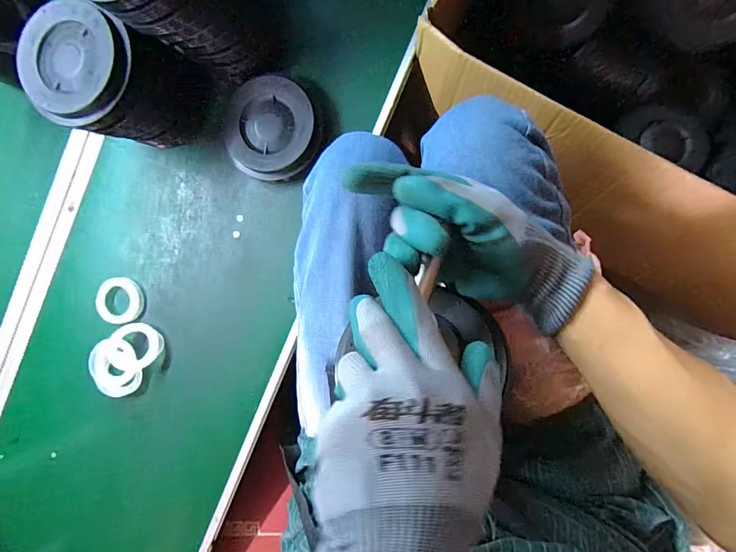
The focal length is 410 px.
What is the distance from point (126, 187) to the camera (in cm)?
52.9

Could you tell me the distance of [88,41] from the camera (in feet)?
1.306

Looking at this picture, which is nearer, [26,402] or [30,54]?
[30,54]

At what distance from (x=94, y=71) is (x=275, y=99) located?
17.5 centimetres

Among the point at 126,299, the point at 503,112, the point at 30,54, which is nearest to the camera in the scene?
the point at 503,112

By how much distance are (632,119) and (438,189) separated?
0.508 metres

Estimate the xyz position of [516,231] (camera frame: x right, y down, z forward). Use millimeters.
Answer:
(99, -30, 271)

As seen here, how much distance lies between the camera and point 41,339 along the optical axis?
0.566 metres

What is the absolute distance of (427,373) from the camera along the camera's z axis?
206 mm

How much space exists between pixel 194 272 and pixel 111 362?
14.8 cm

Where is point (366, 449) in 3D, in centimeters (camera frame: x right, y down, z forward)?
(-0.1, 7.8, 18.2)

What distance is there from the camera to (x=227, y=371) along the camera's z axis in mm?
556

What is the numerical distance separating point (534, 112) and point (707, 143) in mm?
282

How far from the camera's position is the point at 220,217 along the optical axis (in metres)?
0.512

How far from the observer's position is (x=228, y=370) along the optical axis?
556 millimetres

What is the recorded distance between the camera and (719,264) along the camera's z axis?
48.4 centimetres

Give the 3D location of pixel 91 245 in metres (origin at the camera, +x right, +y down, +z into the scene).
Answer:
(-0.361, -0.040, 0.538)

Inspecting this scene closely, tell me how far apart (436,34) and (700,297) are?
0.476 metres

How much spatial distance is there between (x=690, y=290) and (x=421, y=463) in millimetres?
543

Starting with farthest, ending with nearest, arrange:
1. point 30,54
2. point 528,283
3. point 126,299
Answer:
point 126,299 → point 30,54 → point 528,283

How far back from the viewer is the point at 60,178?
0.536 metres

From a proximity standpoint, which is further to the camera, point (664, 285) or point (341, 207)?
point (664, 285)

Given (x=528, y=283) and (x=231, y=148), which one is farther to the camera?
(x=231, y=148)
